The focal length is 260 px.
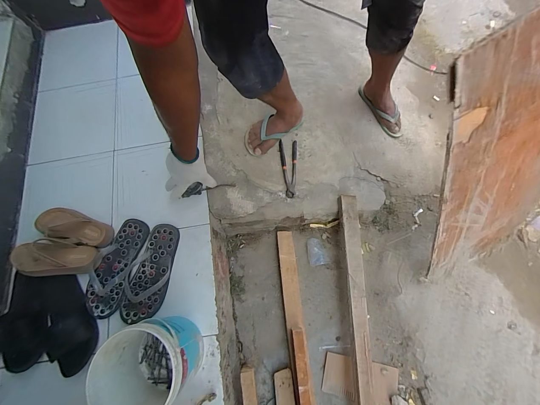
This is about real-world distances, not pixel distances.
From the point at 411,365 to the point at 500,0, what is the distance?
192.8 centimetres

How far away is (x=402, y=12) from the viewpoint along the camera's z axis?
2.061 feet

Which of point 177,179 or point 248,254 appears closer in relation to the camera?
point 177,179

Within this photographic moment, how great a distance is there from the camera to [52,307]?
74.1cm

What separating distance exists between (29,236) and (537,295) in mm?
1803

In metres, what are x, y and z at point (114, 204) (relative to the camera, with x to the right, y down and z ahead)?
(-0.511, 0.006, 0.846)

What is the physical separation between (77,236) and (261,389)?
745 millimetres

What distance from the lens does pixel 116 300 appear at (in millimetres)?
740

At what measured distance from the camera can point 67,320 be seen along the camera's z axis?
735 mm

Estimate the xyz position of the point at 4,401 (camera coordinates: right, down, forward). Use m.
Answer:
(-0.739, 0.554, 0.716)

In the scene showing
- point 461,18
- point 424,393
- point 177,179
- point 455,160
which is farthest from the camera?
point 461,18

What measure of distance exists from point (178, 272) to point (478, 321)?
0.992 meters

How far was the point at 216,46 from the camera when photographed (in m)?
0.500

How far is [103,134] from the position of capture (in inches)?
50.30

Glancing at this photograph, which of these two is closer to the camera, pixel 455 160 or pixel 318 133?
pixel 455 160

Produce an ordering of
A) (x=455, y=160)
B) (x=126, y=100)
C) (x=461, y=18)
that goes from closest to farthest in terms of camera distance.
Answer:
(x=455, y=160) < (x=126, y=100) < (x=461, y=18)

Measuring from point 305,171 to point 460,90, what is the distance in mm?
645

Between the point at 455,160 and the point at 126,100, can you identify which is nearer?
the point at 455,160

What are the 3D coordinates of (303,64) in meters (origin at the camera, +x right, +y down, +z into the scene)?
(0.145, -0.590, 1.102)

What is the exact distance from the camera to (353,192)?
971mm

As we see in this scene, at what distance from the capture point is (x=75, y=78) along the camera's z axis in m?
1.176

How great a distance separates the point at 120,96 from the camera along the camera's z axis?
975 mm

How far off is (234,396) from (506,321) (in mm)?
917
